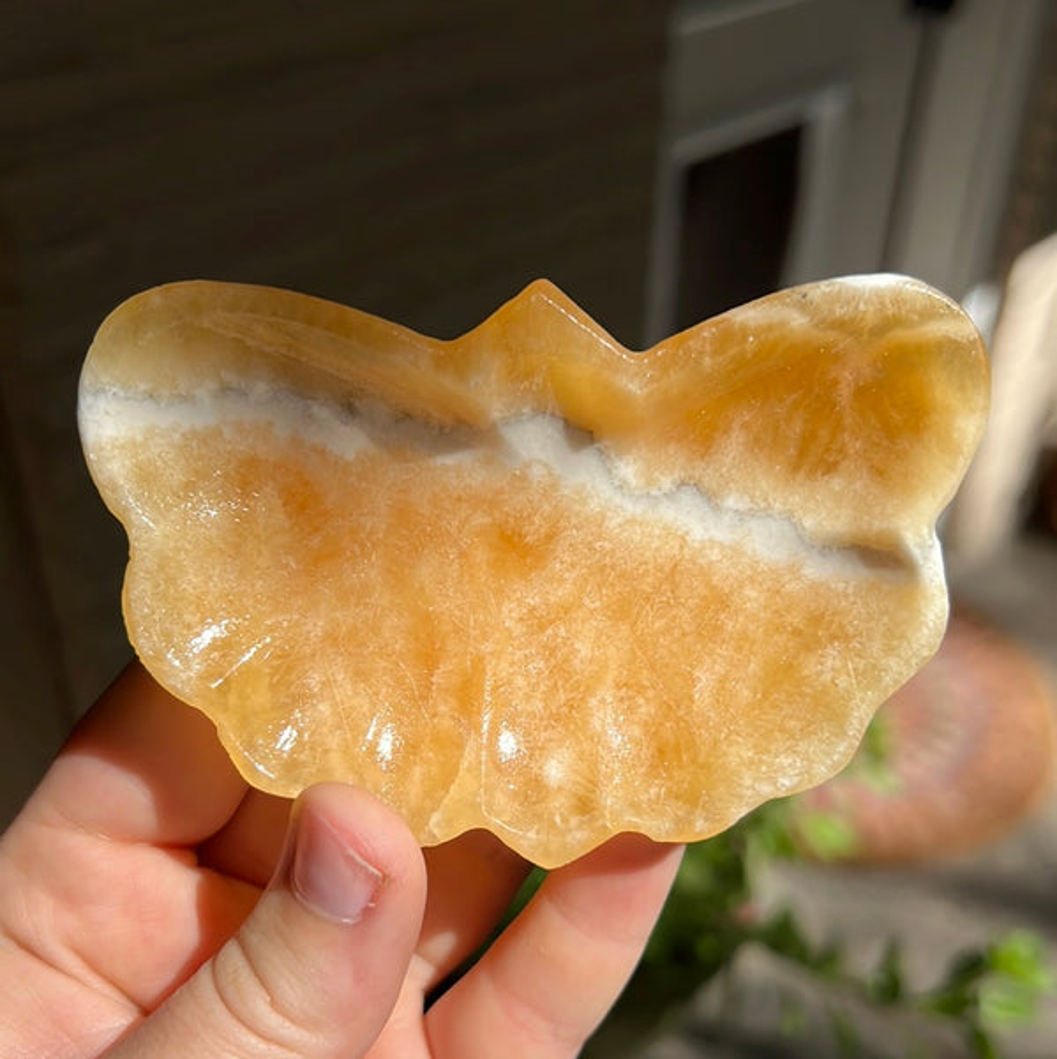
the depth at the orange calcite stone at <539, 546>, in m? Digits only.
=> 0.228
